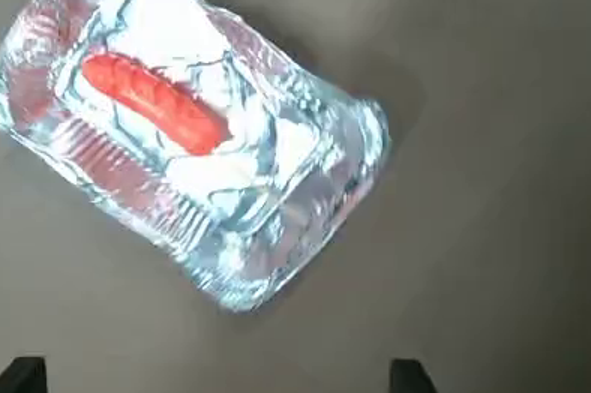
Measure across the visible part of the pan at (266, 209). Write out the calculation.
Physical span: about 14.5 cm
Edges: (104, 210), (248, 24)
Span in pixels = sqrt((248 - 104)^2 + (210 - 24)^2) = 235 px
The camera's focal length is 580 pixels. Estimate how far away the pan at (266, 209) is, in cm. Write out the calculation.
Depth = focal length * physical span / span in pixels = 580 * 14.5 / 235 = 35.8 cm
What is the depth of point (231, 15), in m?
0.333
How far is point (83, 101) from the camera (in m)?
0.379
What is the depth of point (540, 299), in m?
0.409
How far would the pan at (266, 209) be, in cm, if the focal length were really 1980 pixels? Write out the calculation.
Depth = focal length * physical span / span in pixels = 1980 * 14.5 / 235 = 122.2 cm
